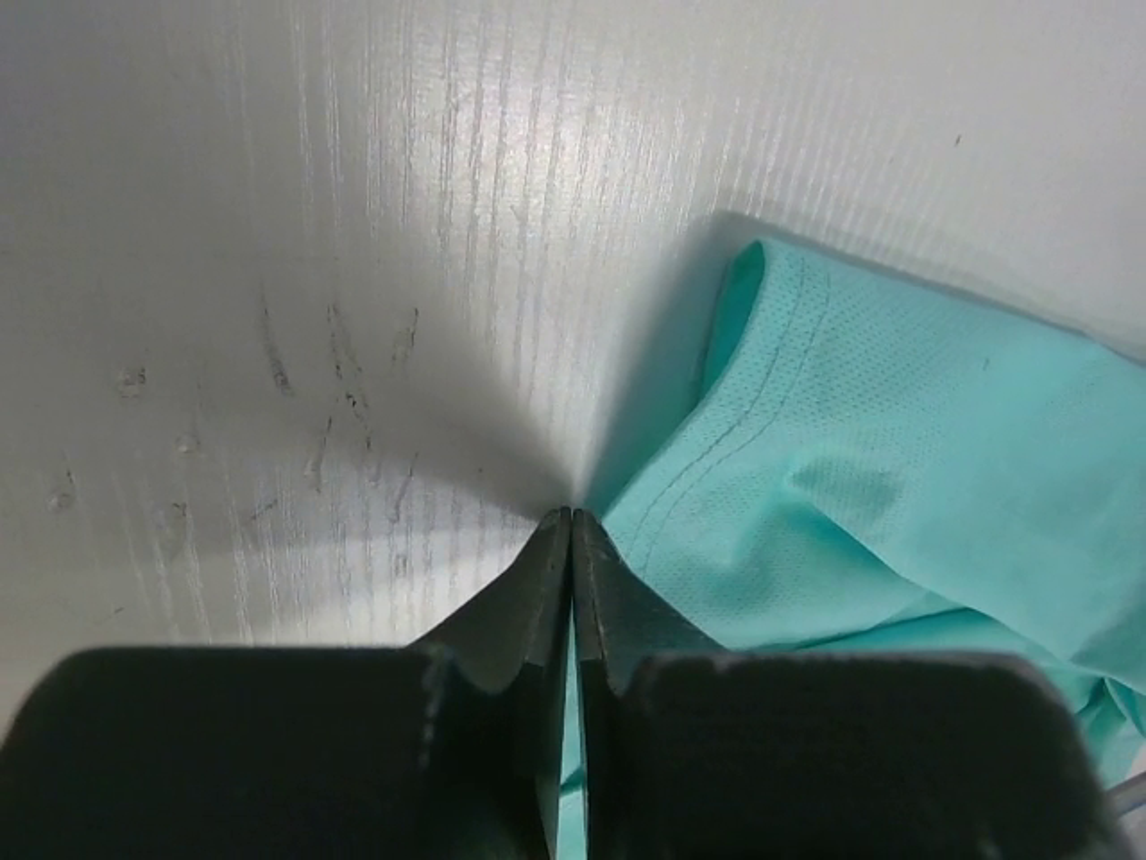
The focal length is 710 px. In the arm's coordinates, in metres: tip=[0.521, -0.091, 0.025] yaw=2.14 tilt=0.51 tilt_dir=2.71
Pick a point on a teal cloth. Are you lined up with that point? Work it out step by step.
Teal cloth: at (905, 466)
Spot straight below the gripper: (560, 511)
Gap right in the picture ≈ 0.080 m
Gap up in the picture ≈ 0.000 m
Picture right, in the arm's axes = (cos(yaw), sin(yaw)) = (cos(2.14), sin(2.14)) = (-0.539, 0.842)
Picture up, in the arm's axes = (-sin(yaw), cos(yaw)) = (-0.842, -0.539)
Move = gap right × picture right + gap up × picture up = 0.080 × (-0.539, 0.842) + 0.000 × (-0.842, -0.539) = (-0.043, 0.067) m
Goal = tip + move = (0.521, -0.091) + (-0.043, 0.067) = (0.478, -0.024) m
Length of the move = √((-0.043)² + 0.067²) = 0.080 m
Lined up (within 0.02 m)? 0.080 ≥ 0.02, so no
